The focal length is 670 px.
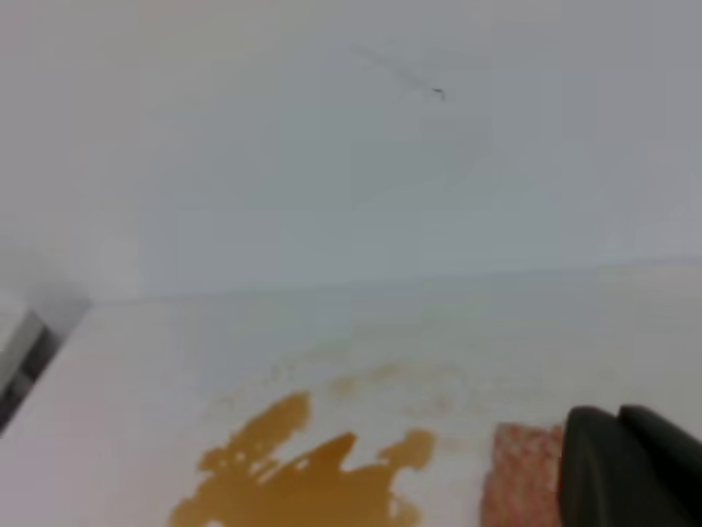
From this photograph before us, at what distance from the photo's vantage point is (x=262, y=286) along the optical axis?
740 millimetres

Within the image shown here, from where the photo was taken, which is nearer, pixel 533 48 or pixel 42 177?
pixel 533 48

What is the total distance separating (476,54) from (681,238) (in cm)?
23.7

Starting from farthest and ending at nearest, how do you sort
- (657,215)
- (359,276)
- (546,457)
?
(359,276) > (657,215) > (546,457)

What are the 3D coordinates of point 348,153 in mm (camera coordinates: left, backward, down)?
(-8, -588, -114)

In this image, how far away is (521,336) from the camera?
564 mm

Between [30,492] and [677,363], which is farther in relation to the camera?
[30,492]

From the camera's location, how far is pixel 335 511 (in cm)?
49.7

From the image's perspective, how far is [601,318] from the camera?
1.796 ft

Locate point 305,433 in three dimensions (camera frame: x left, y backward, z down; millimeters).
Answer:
(28, -562, 126)

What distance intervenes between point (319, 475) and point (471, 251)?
0.833ft

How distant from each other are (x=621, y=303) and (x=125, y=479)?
0.448 meters

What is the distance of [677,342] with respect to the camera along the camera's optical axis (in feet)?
1.653

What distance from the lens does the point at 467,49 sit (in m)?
0.494

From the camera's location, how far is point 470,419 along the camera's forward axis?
0.519 meters

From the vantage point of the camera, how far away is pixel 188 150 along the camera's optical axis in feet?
2.067

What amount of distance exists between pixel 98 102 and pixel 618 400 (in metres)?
0.505

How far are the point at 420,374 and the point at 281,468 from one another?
0.140 m

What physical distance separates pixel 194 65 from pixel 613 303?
40.0 cm

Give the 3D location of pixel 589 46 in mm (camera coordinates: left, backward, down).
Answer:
(-175, -472, -166)

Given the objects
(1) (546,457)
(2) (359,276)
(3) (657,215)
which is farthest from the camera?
(2) (359,276)

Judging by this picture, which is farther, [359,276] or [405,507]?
[359,276]

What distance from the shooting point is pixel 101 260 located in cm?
78.0
